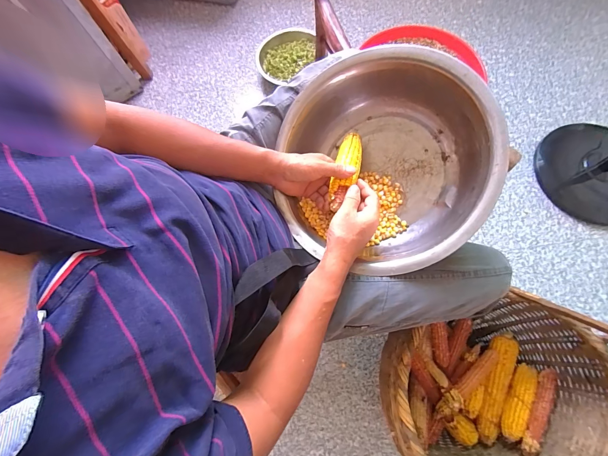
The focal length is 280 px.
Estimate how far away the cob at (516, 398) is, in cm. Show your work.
Edge pixels: (528, 365), (508, 441)
Real size: about 17.6 cm
Size in the image = sqrt((528 - 508)^2 + (441 - 365)^2) = 79 px
Depth = focal length * real size / size in the image = 280 * 17.6 / 79 = 62.4 cm
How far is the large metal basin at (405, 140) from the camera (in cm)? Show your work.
Edge pixels: (276, 147), (509, 147)
Real size: about 40.3 cm
Size in the image = 509 - 276 = 233 px
Depth = focal length * real size / size in the image = 280 * 40.3 / 233 = 48.4 cm
